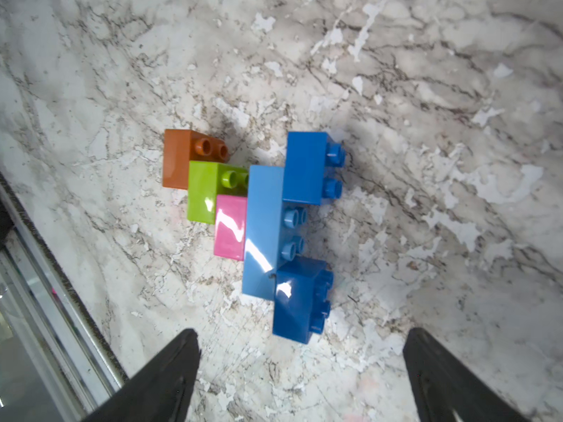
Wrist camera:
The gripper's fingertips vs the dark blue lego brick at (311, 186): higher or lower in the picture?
Lower
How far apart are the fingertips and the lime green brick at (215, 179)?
Approx. 85 mm
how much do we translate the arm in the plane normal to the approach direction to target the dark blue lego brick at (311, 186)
Right by 6 mm / up by 48 mm
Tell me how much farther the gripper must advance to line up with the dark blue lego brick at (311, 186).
Approx. 40 mm
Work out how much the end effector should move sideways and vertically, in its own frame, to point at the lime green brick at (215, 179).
Left by 44 mm / up by 45 mm
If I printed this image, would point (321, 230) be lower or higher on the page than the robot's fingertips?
Higher
